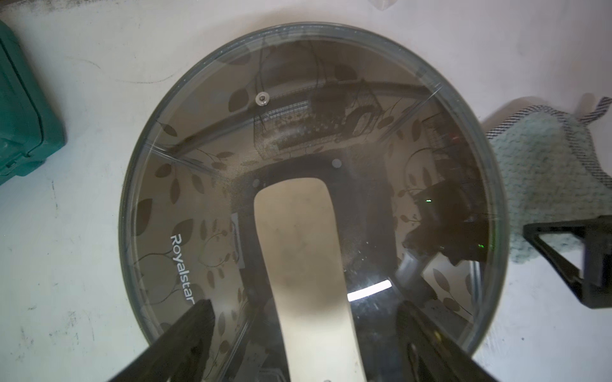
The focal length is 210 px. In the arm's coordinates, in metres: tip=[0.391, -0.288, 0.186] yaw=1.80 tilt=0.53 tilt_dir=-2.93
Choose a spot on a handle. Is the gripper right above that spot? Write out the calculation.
Handle: pixel (298, 248)
Going straight down, the gripper lands at: (305, 294)
Offset right in the picture ≈ -0.003 m
Offset up in the picture ≈ 0.023 m
Picture right, in the arm's axes = (cos(yaw), sin(yaw)) = (cos(1.80), sin(1.80)) = (-0.227, 0.974)
Picture up, in the arm's axes = (-sin(yaw), cos(yaw)) = (-0.974, -0.227)
Move = offset right × picture right + offset up × picture up = -0.003 × (-0.227, 0.974) + 0.023 × (-0.974, -0.227) = (-0.022, -0.008) m
Goal = tip + move = (0.391, -0.288) + (-0.022, -0.008) = (0.369, -0.296) m
Distance to move = √((-0.022)² + (-0.008)²) = 0.023 m
Lined up (within 0.02 m)? 0.023 ≥ 0.02, so no
